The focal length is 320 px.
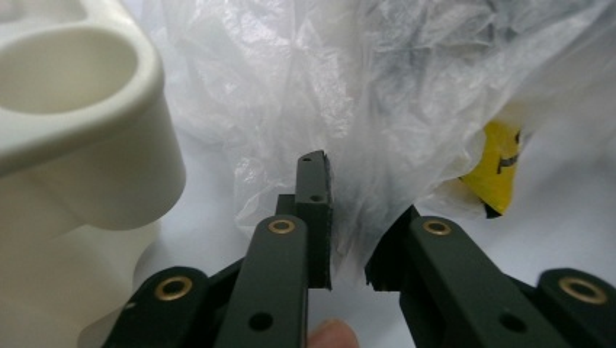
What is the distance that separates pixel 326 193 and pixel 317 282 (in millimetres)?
22

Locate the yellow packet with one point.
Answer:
(501,170)

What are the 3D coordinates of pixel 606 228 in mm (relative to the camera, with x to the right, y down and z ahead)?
(131, 24, 137)

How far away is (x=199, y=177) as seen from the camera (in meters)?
0.122

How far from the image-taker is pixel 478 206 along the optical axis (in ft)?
0.379

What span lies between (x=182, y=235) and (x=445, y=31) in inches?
4.08

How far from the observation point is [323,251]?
0.252 feet

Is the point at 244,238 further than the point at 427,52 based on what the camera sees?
Yes

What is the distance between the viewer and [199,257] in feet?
0.356

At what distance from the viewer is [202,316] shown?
0.178ft

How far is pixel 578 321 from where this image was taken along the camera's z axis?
4.8 cm

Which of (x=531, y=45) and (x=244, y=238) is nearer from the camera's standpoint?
(x=531, y=45)

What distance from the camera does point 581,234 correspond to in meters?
0.134

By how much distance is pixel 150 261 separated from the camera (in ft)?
0.355

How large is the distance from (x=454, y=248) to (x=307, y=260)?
0.029m

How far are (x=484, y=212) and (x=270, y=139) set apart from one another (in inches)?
3.29

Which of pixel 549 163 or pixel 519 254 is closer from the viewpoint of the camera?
pixel 519 254

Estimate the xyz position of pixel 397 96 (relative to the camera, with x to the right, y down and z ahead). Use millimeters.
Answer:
(21, -18, 72)
